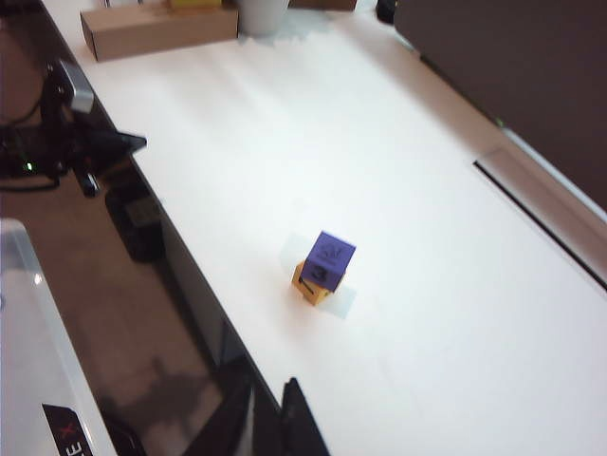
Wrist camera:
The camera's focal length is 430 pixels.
Question: Suppose you drive the end effector forward by 650 millimetres. Would you still come up short of the purple number block at pixel (325,265)?
Answer: no

Question: Would the gripper have to move left or right to meet the purple number block at pixel (325,265)?
Answer: right

